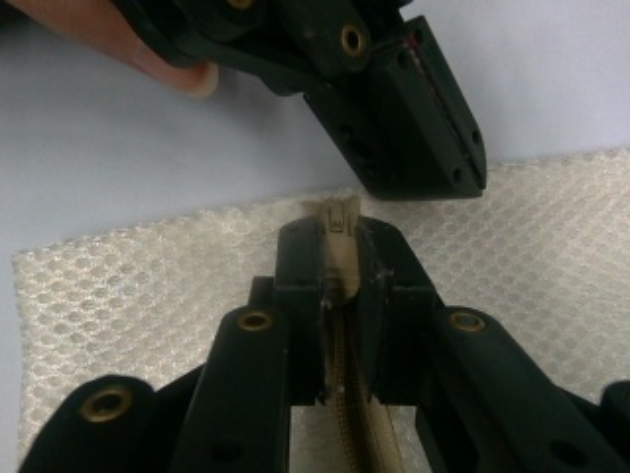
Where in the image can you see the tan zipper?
(339, 261)

